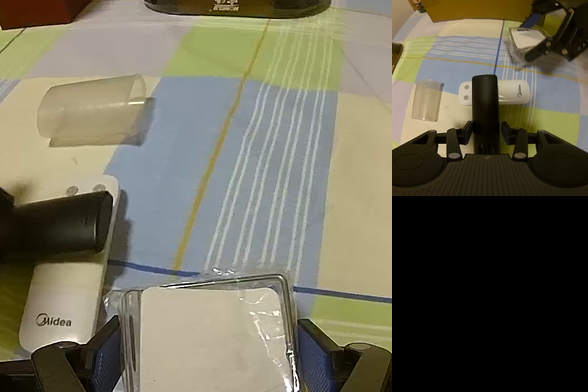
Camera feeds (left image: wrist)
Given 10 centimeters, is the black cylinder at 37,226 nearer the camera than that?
No
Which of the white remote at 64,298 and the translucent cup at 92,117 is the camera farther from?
The translucent cup
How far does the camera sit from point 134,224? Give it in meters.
0.239 meters
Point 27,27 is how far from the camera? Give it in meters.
0.441 meters
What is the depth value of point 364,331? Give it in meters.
0.181 meters
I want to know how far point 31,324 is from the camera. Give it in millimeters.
189 millimeters
